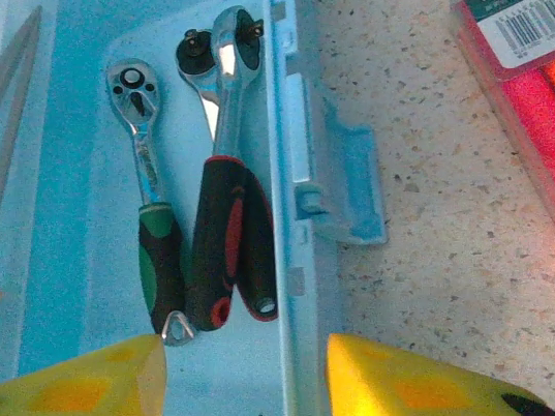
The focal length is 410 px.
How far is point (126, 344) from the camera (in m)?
0.085
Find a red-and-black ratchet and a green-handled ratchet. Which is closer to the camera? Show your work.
Red-and-black ratchet: at (227, 221), depth ≈ 15.3 cm
Green-handled ratchet: at (158, 253), depth ≈ 18.3 cm
Depths: 15.3 < 18.3
Closer: red-and-black ratchet
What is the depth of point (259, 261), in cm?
15.9
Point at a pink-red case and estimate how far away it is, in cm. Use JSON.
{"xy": [522, 66], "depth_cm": 13.6}
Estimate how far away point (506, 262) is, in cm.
14.0
